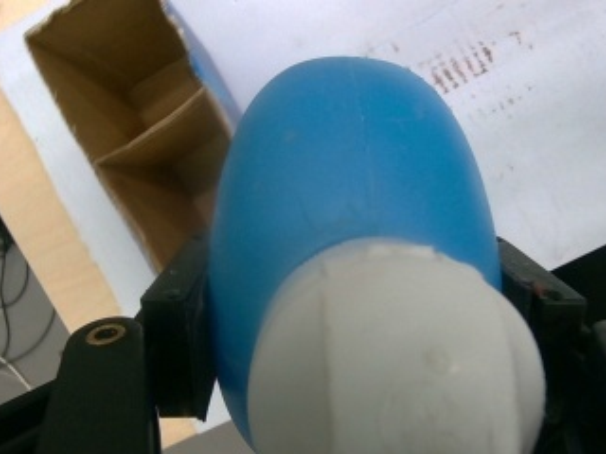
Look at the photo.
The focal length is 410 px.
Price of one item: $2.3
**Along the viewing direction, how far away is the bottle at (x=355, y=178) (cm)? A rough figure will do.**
about 8 centimeters

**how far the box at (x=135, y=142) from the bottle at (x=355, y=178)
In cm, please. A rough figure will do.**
about 24 centimeters

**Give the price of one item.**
The price of one item is $2.3.

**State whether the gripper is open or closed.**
Closed around an object

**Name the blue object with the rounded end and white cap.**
A plastic bottle

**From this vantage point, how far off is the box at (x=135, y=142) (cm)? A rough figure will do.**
about 28 centimeters

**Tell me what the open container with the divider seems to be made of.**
It seems to be made of cardboard.

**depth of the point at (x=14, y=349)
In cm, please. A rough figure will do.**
about 119 centimeters

